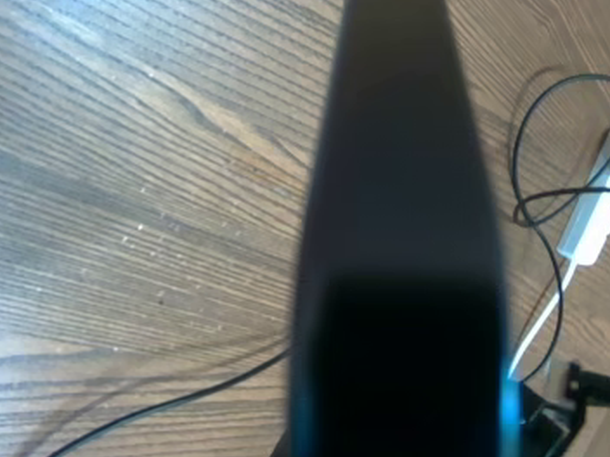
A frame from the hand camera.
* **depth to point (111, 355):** 35.8cm
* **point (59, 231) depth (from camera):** 31.3cm
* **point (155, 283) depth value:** 35.6cm
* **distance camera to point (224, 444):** 43.9cm
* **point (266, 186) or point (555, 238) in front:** point (266, 186)
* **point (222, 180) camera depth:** 35.5cm
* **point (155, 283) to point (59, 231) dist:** 6.6cm
